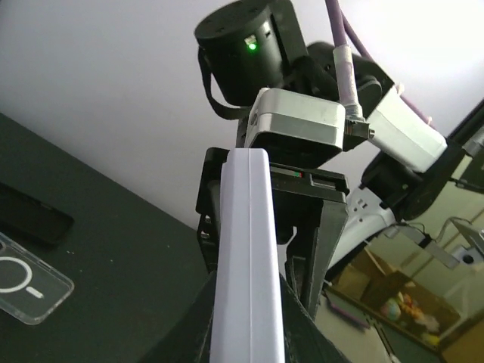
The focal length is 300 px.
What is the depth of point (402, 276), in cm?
284.9
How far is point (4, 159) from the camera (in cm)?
52.9
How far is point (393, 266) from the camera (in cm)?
282.7
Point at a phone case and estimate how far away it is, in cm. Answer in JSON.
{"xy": [34, 287], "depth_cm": 37.8}
